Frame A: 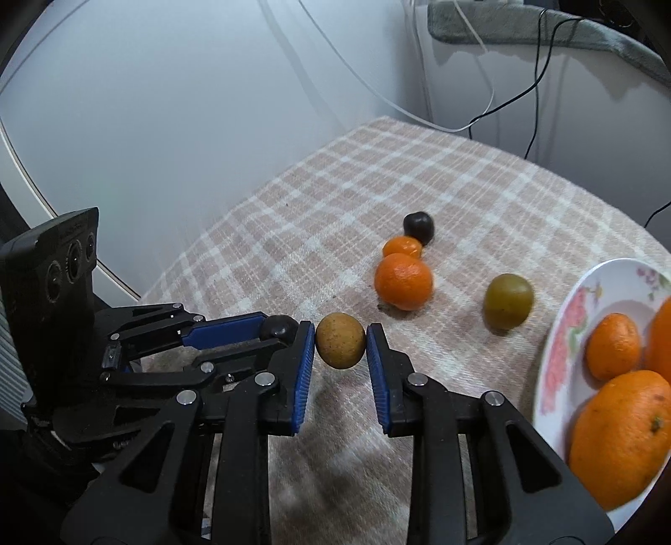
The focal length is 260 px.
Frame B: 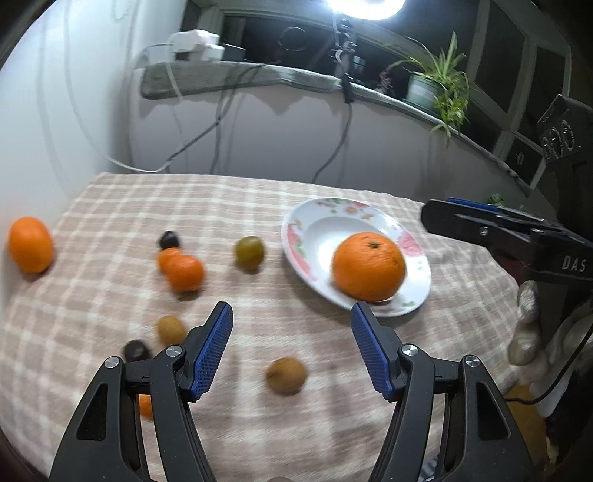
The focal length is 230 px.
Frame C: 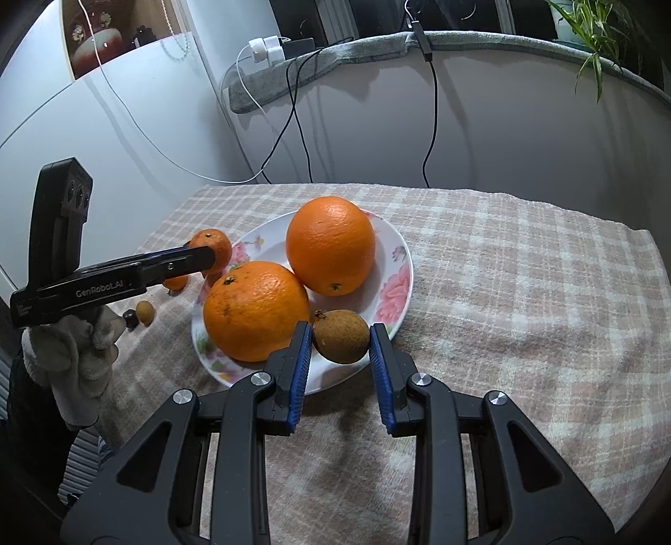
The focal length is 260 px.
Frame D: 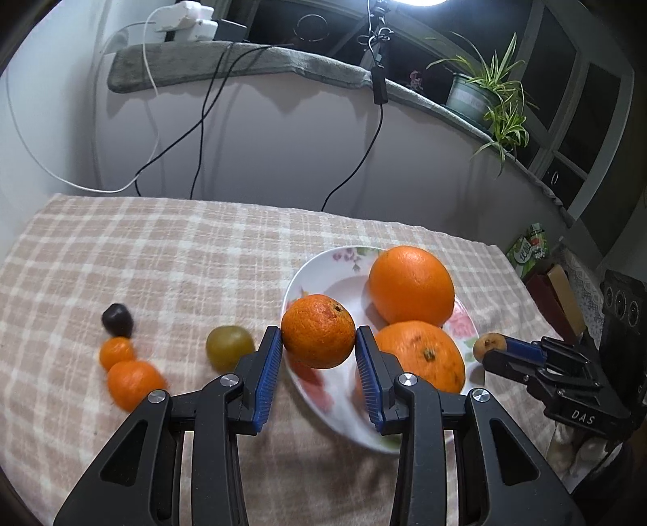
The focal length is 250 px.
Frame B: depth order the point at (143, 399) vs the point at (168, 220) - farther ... point at (168, 220)
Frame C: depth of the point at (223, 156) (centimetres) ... 56.5
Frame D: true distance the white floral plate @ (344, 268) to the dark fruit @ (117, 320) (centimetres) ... 18.7
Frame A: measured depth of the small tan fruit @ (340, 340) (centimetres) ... 11.6
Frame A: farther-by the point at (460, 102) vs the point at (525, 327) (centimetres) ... 24.2
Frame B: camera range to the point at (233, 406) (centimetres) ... 12.8
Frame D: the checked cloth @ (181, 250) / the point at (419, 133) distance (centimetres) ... 43.9
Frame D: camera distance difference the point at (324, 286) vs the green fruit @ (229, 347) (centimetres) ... 6.4
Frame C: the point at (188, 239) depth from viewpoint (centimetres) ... 35.9
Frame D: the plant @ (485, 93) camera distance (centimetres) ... 35.4
